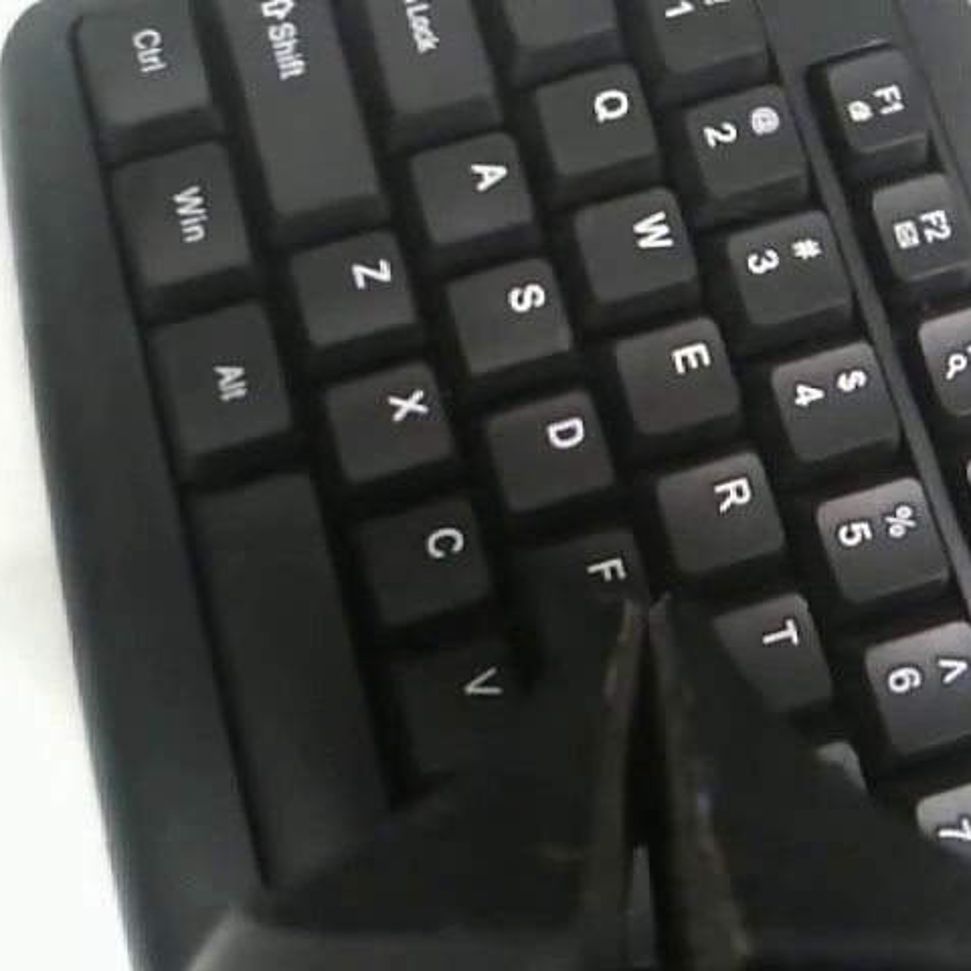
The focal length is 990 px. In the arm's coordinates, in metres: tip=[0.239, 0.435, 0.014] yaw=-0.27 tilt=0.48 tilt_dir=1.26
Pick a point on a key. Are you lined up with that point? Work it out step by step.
Key: at (280, 632)
Going straight down, the gripper lands at: (641, 718)
Gap right in the image ≈ -0.045 m
Gap up in the image ≈ 0.009 m
Image right, in the arm's axes = (cos(yaw), sin(yaw)) = (cos(-0.27), sin(-0.27)) = (0.964, -0.267)
Image up, in the arm's axes = (-sin(yaw), cos(yaw)) = (0.267, 0.964)
Move = gap right × image right + gap up × image up = -0.045 × (0.964, -0.267) + 0.009 × (0.267, 0.964) = (-0.041, 0.021) m
Target = tip + move = (0.239, 0.435) + (-0.041, 0.021) = (0.198, 0.456) m
Distance to move = √((-0.041)² + 0.021²) = 0.046 m
Lined up (within 0.02 m)? 0.046 ≥ 0.02, so no
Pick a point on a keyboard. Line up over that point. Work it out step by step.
Keyboard: at (433, 304)
Going straight down, the gripper lands at: (641, 718)
Gap right in the image ≈ -0.028 m
Gap up in the image ≈ 0.053 m
Image right, in the arm's axes = (cos(yaw), sin(yaw)) = (cos(-0.27), sin(-0.27)) = (0.964, -0.267)
Image up, in the arm's axes = (-sin(yaw), cos(yaw)) = (0.267, 0.964)
Move = gap right × image right + gap up × image up = -0.028 × (0.964, -0.267) + 0.053 × (0.267, 0.964) = (-0.013, 0.059) m
Target = tip + move = (0.239, 0.435) + (-0.013, 0.059) = (0.226, 0.494) m
Distance to move = √((-0.013)² + 0.059²) = 0.060 m
Lined up before the move (within 0.02 m)? 0.060 ≥ 0.02, so no
